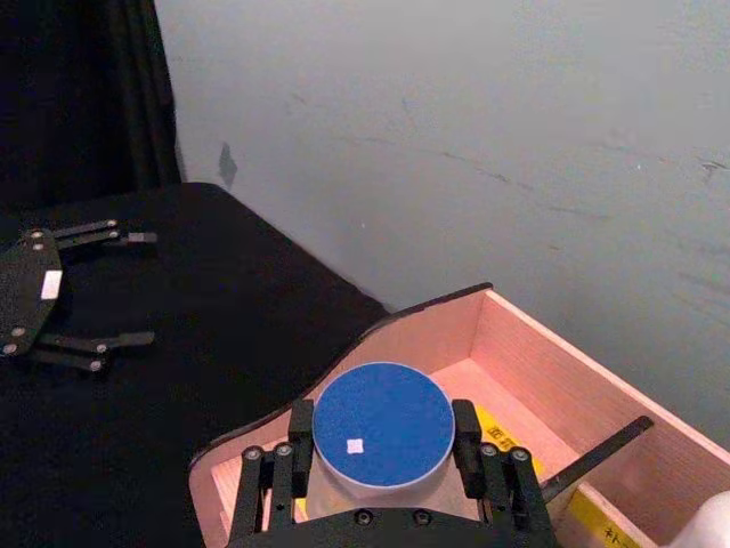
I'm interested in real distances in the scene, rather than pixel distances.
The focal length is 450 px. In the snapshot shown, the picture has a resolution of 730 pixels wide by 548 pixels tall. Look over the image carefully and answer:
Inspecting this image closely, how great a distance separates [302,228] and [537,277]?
336mm

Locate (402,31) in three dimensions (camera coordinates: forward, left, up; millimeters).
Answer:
(353, -32, 192)

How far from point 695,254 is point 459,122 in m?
0.178

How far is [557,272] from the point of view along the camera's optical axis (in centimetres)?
31.3

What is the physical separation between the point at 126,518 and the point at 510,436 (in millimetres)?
240

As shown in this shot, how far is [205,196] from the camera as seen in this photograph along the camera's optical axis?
71.3cm

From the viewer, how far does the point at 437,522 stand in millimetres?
102

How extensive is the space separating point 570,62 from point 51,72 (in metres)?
0.780

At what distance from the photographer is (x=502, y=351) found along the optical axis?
10.60 inches

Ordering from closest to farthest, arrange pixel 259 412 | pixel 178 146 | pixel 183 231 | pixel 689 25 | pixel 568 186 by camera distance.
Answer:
pixel 689 25
pixel 568 186
pixel 259 412
pixel 183 231
pixel 178 146

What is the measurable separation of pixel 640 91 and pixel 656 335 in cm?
14.2

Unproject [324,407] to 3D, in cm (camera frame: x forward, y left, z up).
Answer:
(14.8, 1.2, -4.4)

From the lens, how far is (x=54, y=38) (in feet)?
2.254

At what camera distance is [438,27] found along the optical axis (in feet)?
1.066

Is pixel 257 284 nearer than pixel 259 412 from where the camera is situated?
No

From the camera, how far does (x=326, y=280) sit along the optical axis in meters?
0.527

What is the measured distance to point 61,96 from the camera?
2.375 ft

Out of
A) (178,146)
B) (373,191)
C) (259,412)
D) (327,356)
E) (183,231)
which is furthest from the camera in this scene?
(178,146)

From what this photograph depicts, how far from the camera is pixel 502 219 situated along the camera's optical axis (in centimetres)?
33.5

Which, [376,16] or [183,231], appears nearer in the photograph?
[376,16]

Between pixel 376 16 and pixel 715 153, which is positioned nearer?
pixel 715 153

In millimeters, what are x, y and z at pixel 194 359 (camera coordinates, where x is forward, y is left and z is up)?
(401, 150, -76)

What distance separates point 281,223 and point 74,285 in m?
0.261
